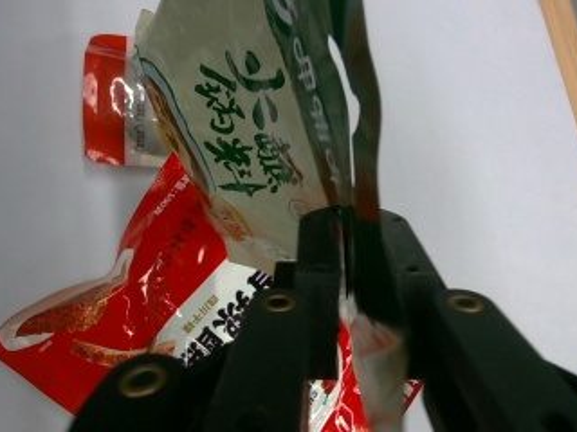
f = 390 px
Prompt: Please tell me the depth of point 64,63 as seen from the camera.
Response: Point 64,63 sits about 25.2 centimeters away.

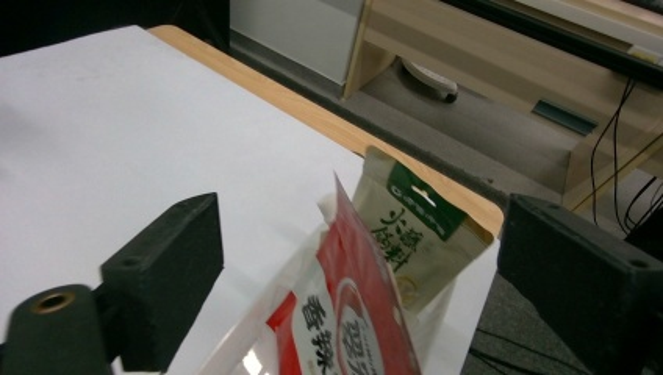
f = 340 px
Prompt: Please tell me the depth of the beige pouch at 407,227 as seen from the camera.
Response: The beige pouch at 407,227 sits about 31.8 centimeters away.

